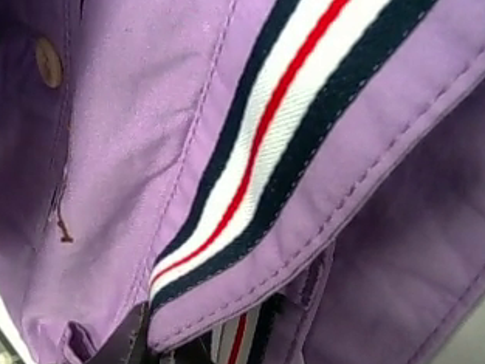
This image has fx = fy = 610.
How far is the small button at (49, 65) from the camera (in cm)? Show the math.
Physical span ~ 1.3 cm
Edges: (43, 38), (55, 88)
Span in pixels = sqrt((55 - 43)**2 + (88 - 38)**2) = 51 px
Depth = focal length * physical span / span in pixels = 610 * 1.3 / 51 = 15.5 cm
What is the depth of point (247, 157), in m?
0.105
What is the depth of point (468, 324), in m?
0.106
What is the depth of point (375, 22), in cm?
7.8
